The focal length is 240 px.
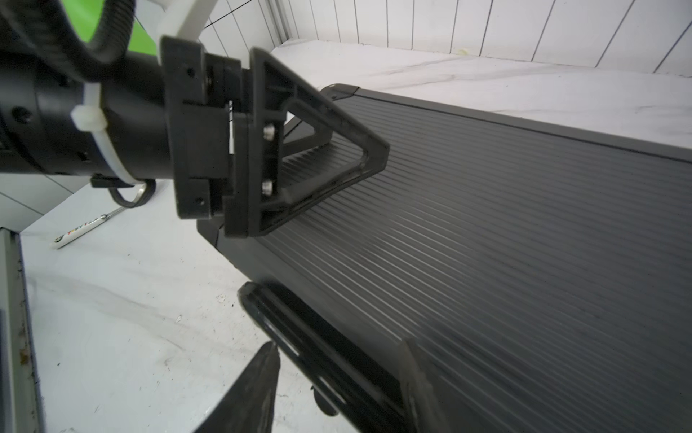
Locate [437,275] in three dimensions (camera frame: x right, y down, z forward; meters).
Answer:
(0.053, 0.030, 0.130)

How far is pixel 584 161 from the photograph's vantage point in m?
0.156

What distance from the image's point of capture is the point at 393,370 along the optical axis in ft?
0.362

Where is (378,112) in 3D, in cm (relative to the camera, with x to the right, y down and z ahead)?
(3.8, -9.2, 23.1)

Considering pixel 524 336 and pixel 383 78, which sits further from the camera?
pixel 383 78

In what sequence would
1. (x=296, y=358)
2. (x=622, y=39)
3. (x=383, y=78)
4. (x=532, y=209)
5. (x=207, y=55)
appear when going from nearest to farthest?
(x=207, y=55), (x=296, y=358), (x=532, y=209), (x=622, y=39), (x=383, y=78)

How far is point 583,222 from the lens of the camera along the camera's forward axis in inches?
5.29

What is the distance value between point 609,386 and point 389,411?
84 mm

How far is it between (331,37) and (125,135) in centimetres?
61.7

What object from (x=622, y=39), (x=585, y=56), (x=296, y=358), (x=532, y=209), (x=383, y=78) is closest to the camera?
(x=296, y=358)

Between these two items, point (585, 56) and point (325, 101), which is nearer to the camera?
point (325, 101)

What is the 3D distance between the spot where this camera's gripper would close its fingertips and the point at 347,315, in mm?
32

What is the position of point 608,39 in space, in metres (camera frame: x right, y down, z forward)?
(0.349, -0.212, 0.312)

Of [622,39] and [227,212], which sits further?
[622,39]

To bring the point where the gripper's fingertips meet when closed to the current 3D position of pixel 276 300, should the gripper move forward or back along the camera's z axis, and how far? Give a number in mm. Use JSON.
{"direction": "forward", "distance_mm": 49}

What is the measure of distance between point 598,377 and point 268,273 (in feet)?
0.521

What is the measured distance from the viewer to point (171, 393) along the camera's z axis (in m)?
0.219

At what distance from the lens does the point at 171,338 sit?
0.820 feet

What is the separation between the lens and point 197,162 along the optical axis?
0.328 feet

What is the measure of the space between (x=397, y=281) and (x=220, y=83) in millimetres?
121

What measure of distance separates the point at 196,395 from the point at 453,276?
0.779 ft

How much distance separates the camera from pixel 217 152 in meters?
0.101

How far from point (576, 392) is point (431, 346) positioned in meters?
0.053

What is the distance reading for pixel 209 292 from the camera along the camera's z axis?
0.892 feet

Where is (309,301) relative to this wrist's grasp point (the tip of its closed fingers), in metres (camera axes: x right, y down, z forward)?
(-0.021, -0.007, 0.041)

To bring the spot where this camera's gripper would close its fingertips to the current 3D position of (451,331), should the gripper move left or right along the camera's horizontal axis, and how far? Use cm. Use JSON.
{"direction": "right", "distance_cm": 4.7}

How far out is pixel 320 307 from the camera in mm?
132
